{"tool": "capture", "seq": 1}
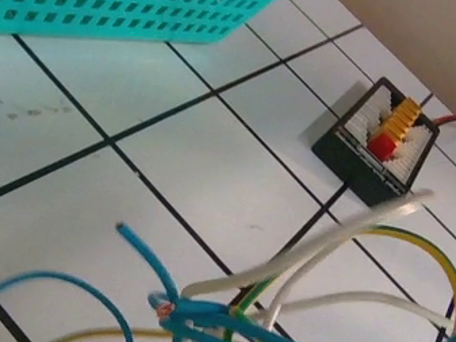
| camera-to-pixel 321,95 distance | 16.7 inches. |
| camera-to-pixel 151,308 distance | 8.6 inches. |
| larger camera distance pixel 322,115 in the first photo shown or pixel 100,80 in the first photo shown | Pixel 322,115 in the first photo shown. |
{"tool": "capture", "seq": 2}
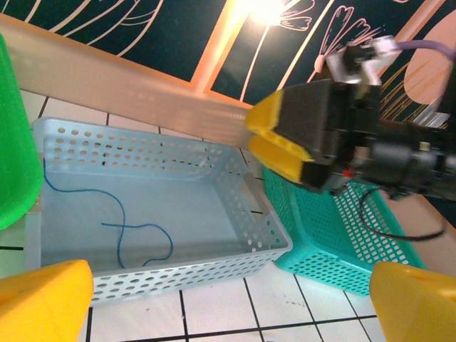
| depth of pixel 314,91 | 8.3 inches. |
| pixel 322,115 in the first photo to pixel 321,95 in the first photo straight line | 1.0 inches. |
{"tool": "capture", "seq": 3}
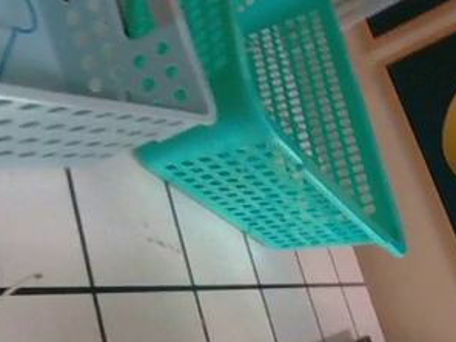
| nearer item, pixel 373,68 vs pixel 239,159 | Pixel 239,159. |
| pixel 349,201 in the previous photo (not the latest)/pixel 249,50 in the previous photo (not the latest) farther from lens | Pixel 349,201 in the previous photo (not the latest). |
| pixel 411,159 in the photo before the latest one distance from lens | 8.4 inches. |
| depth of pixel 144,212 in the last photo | 15.1 inches. |
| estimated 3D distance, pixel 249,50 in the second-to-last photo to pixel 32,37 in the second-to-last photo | 13.8 inches. |
